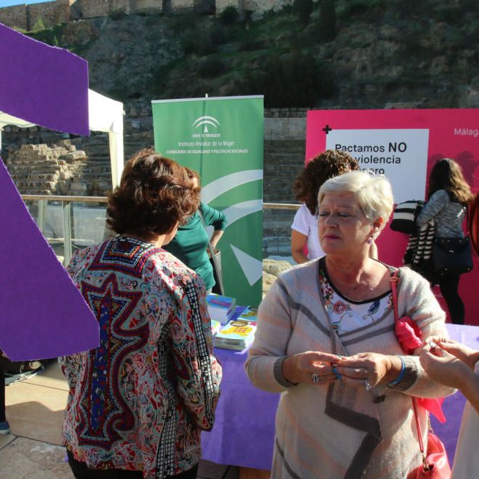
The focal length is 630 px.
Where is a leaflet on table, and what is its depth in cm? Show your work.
Location: (236, 335)
Edge pixels: (214, 344), (256, 326)
Apparent size = sqrt((256 - 214)**2 + (344 - 326)**2) = 46 px
Physical size ~ 23.0 cm
Depth = focal length * physical size / apparent size = 630 * 23.0 / 46 = 315.0 cm
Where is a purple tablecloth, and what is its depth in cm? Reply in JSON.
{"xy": [258, 410], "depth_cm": 312.1}
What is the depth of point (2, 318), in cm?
170.4
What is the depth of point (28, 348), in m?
1.71
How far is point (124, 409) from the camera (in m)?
2.24
